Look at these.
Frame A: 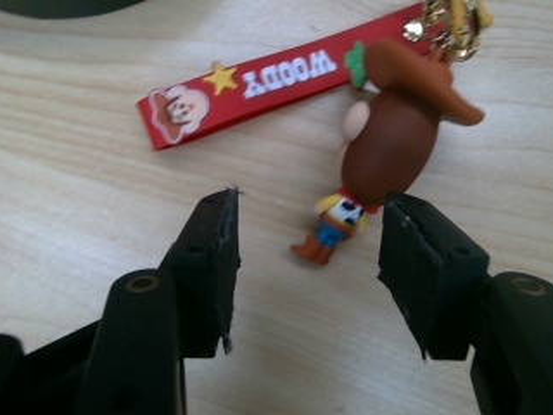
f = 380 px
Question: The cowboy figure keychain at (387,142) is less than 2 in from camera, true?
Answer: no

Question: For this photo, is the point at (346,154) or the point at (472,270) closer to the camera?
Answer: The point at (472,270) sits closer.

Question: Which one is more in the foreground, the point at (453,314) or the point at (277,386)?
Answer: The point at (453,314) is the nearer one.

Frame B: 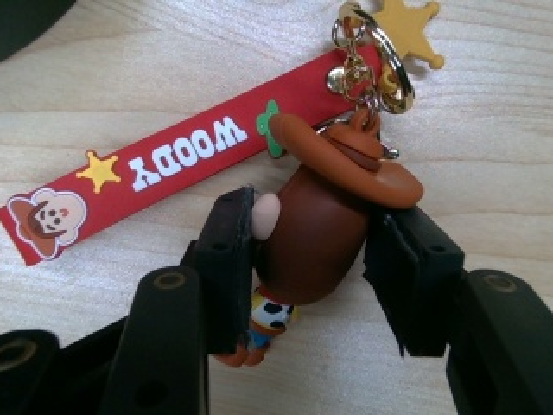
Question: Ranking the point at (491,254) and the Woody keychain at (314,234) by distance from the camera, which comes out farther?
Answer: That would be the point at (491,254).

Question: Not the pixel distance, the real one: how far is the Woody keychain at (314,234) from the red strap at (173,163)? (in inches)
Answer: Roughly 1.7 in in a straight line.

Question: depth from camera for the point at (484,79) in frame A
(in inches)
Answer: Depth: 5.3 in.

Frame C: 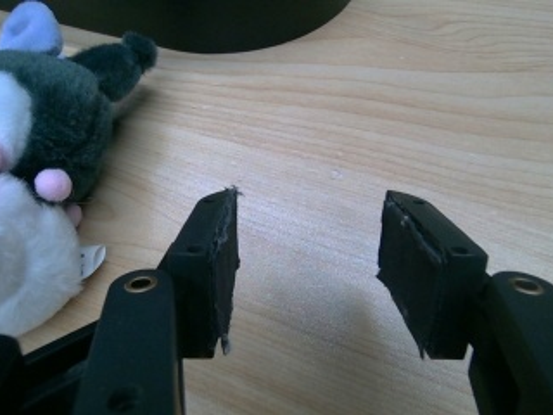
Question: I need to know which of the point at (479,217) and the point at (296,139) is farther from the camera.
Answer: The point at (296,139) is the farther one.

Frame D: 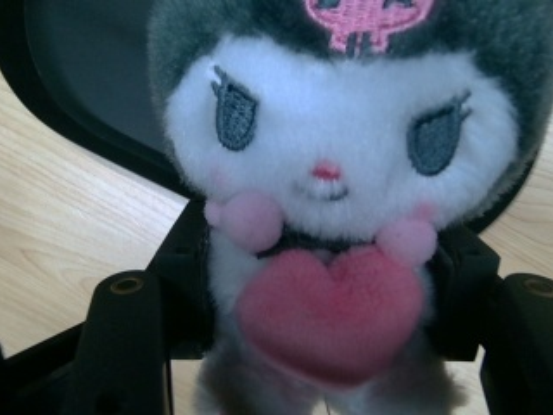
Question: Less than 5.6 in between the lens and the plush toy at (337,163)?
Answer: yes

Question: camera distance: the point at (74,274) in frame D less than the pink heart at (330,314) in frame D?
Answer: no

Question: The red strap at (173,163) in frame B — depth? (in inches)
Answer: Somewhere near 3.9 in.

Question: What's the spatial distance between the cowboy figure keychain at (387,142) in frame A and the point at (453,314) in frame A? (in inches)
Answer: Around 2.1 in.

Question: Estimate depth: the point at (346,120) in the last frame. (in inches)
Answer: It's 2.4 in away.

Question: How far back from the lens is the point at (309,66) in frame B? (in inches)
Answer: Around 3.9 in.

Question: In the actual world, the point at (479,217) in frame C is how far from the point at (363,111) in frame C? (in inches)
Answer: 2.5 in or so.

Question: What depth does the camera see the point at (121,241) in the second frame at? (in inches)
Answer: About 4.3 in.

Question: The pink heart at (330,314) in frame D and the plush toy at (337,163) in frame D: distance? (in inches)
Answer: My estimate is 1.0 in.

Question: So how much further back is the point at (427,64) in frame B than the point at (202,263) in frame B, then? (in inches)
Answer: By about 1.5 in.

